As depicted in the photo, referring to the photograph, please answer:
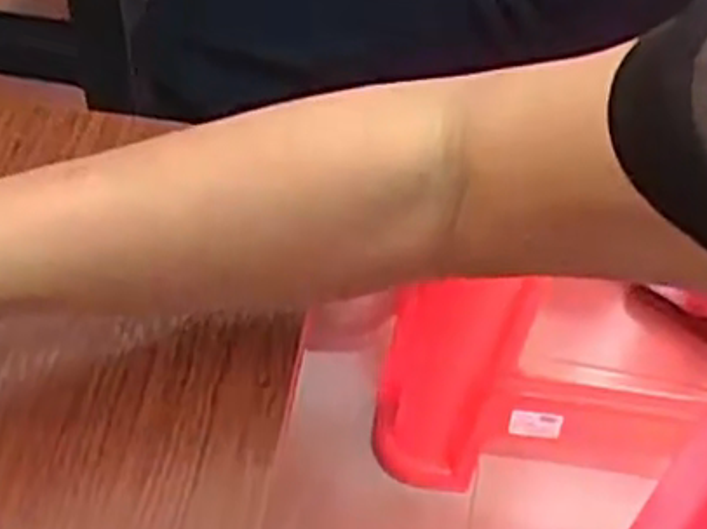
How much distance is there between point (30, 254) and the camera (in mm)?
345

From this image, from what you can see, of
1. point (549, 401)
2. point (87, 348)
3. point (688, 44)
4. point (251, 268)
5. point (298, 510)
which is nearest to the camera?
point (688, 44)

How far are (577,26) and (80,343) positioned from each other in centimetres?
32.5

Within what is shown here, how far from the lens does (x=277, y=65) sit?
636 millimetres

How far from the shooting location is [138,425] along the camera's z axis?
15.95 inches

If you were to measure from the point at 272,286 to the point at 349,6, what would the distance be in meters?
0.287

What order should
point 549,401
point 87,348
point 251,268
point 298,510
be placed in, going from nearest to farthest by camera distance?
point 251,268 < point 87,348 < point 549,401 < point 298,510

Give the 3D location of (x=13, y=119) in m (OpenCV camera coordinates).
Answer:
(-0.157, -0.067, 0.494)

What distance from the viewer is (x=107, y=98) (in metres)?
0.584

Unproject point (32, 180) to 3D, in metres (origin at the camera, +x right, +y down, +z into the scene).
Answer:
(-0.106, -0.028, 0.355)

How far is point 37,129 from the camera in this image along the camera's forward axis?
490 mm

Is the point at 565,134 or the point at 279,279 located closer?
the point at 565,134

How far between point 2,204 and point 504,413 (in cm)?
59.8

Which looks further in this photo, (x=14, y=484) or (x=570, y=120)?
(x=14, y=484)

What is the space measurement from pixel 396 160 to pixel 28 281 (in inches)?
4.96

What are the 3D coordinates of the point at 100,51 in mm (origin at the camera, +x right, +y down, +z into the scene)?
(-133, -112, 565)

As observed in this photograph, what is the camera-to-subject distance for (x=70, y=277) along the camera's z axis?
0.354m

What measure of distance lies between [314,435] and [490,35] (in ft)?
1.829

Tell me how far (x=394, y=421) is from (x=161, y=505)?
1.955ft

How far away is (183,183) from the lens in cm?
35.6

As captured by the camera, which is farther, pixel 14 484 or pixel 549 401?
pixel 549 401

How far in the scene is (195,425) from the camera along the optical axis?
40.7 cm

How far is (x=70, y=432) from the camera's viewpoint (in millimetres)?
400
